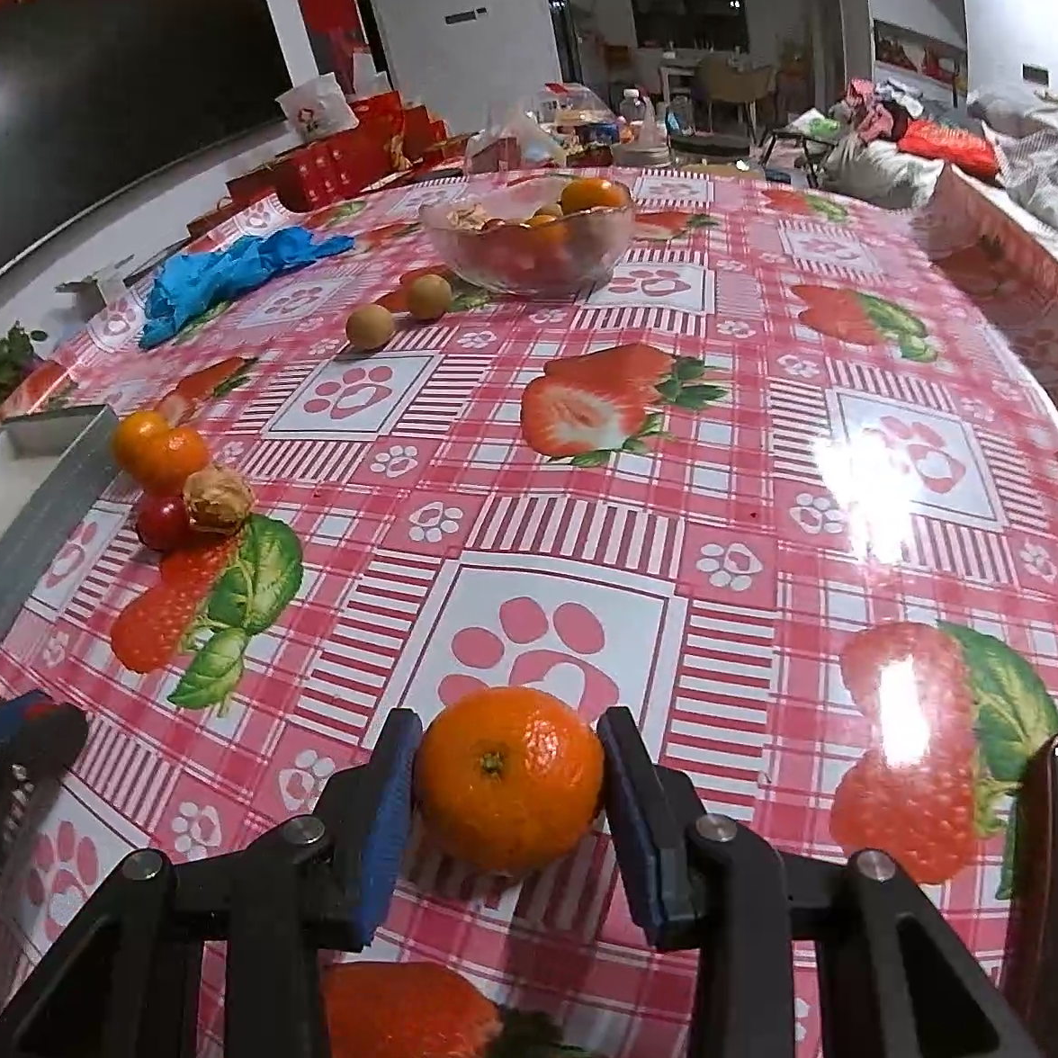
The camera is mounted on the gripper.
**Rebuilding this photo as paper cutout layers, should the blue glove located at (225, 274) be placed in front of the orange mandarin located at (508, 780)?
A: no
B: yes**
A

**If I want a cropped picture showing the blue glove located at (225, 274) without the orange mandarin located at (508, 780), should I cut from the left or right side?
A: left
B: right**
B

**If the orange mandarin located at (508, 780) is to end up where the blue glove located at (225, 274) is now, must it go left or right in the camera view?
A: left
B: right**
A

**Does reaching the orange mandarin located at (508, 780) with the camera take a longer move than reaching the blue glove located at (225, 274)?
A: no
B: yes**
A

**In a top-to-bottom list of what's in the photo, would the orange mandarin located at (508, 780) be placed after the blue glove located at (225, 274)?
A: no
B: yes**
B

